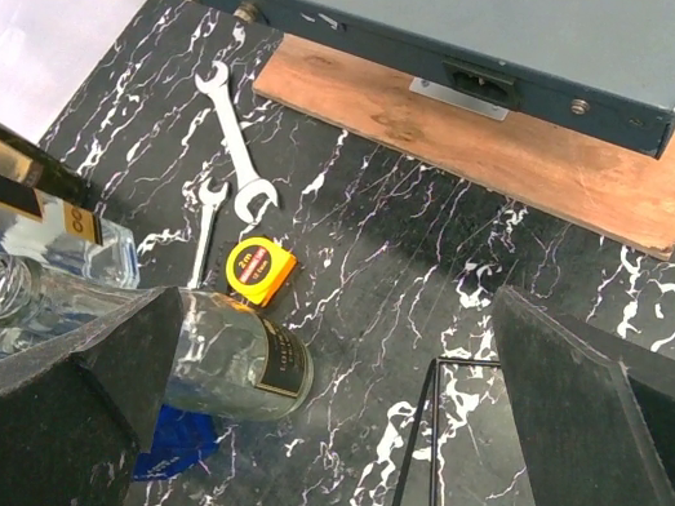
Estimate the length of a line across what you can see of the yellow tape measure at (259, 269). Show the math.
True size ≈ 5.9 cm
Edges: (232, 252), (282, 285)
Apparent size = √((282 - 232)² + (285 - 252)²) = 60 px
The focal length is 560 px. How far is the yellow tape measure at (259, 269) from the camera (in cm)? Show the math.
Depth = focal length × true size / apparent size = 560 × 5.9 / 60 = 55.1 cm
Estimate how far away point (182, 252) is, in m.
0.580
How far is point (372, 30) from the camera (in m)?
0.232
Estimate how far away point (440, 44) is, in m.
0.213
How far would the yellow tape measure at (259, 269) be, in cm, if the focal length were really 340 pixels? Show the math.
Depth = focal length × true size / apparent size = 340 × 5.9 / 60 = 33.4 cm
